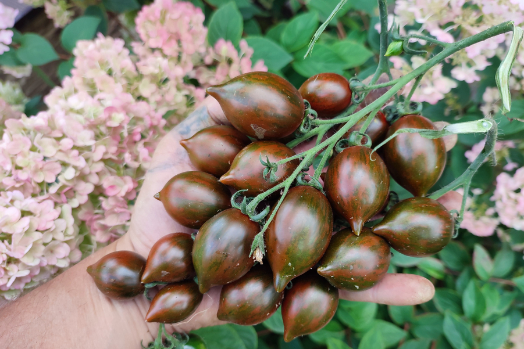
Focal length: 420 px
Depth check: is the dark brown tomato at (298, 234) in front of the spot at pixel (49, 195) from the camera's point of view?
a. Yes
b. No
a
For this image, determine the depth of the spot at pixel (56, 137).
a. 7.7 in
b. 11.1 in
b
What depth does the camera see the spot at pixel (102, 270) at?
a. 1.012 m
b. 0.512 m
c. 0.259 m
c
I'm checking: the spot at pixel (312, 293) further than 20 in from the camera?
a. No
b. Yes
a
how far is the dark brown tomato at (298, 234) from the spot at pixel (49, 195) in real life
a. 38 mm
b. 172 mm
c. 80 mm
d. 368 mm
b
